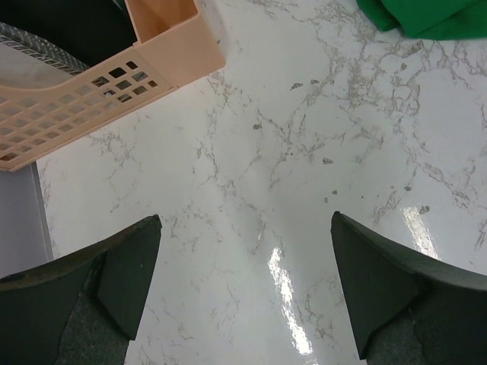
| the small peach compartment organiser at x=175, y=51 horizontal offset from tool tip | Left 7.0 cm. |
| depth of the small peach compartment organiser at x=175, y=51 | 29.7 cm. |
